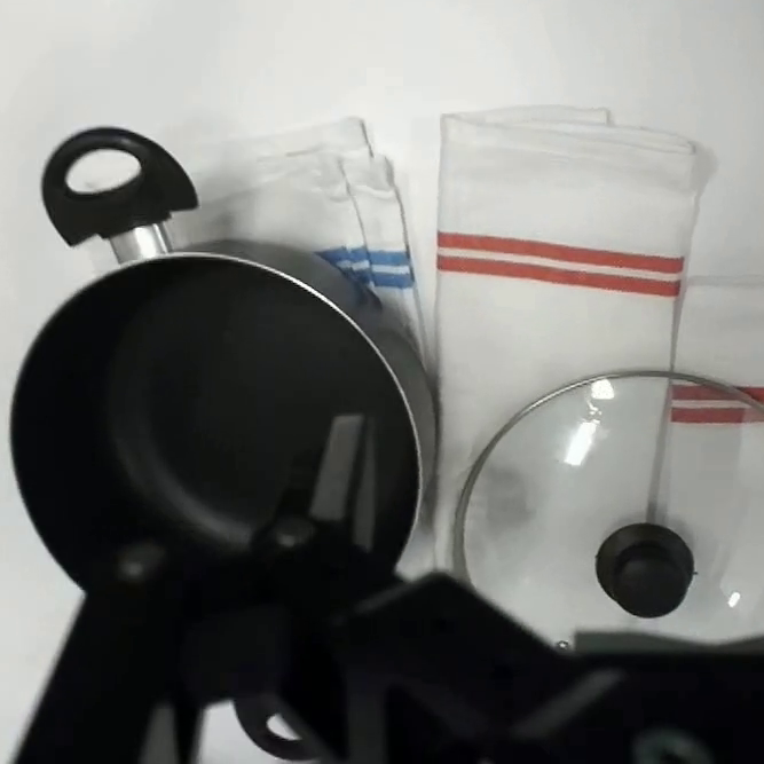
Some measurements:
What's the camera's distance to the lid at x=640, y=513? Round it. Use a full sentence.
Relative to the camera, the lid at x=640, y=513 sits at a depth of 0.56 meters.
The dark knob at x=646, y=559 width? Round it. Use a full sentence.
Edge to edge, the dark knob at x=646, y=559 spans 0.06 meters.
